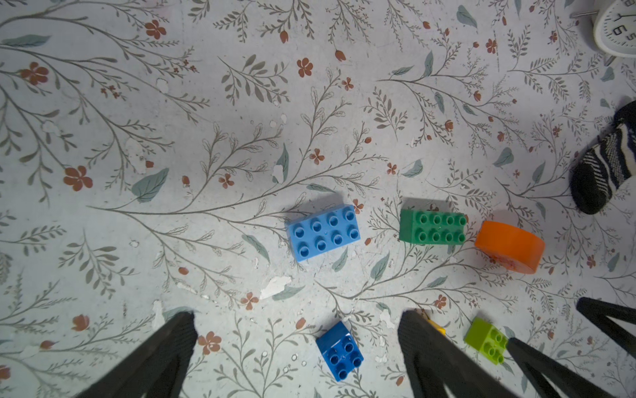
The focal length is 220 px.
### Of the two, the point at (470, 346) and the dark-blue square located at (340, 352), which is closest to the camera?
The dark-blue square located at (340, 352).

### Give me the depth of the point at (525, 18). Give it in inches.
10.7 in.

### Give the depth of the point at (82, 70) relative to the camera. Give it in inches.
6.8 in.

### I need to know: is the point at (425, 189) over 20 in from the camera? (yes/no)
No.

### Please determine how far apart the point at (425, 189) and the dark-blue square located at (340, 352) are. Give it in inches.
7.0 in.

